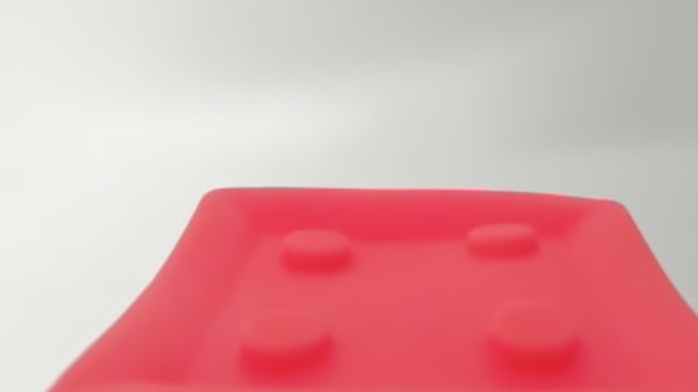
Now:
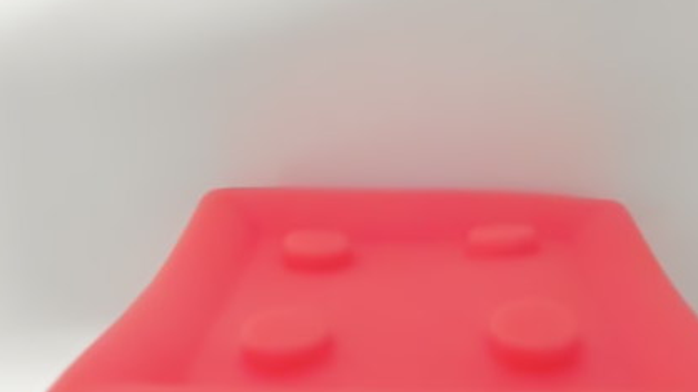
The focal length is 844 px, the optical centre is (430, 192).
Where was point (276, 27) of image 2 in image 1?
[138, 68]
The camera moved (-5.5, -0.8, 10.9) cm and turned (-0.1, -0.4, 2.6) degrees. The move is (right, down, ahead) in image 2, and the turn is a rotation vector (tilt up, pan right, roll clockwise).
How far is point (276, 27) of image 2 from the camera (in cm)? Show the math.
In image 1: (138, 68)
Lens distortion: small
With the camera's turn undone = (138, 68) rotated by (0.1, 0.4, -2.6) degrees = (139, 80)
Parallax in x = 139 - 276 = -137 px
Pixels from centre = 139 - 430 = -291 px
Depth = (focal length * move right - pixels from centre * move ahead) / parallax = (844 * (-5.5) - (-291) * 10.9) / (-137) = (-4642 - (-3171.9)) / (-137) = -1470.1 / (-137) = 10.7 cm
